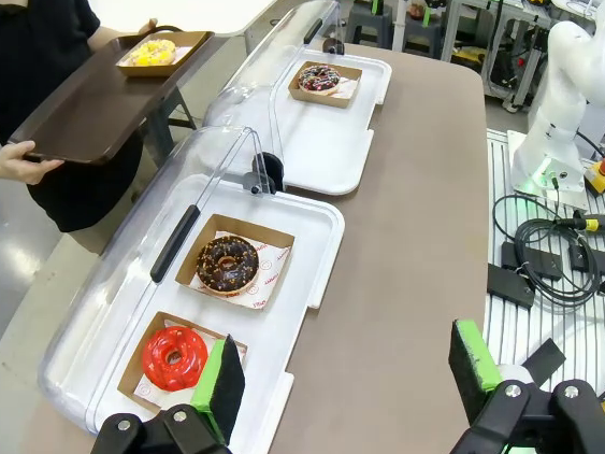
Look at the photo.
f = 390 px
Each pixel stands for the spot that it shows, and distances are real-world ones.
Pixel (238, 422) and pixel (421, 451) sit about 237 millimetres from each other.
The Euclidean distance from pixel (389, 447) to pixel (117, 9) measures 1718 millimetres.
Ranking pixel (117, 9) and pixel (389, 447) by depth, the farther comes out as pixel (117, 9).
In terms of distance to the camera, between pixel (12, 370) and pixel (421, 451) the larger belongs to pixel (12, 370).
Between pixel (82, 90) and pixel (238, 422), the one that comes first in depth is pixel (238, 422).
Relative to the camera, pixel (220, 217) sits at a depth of 604 millimetres.
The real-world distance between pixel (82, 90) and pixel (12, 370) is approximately 1376 millimetres.
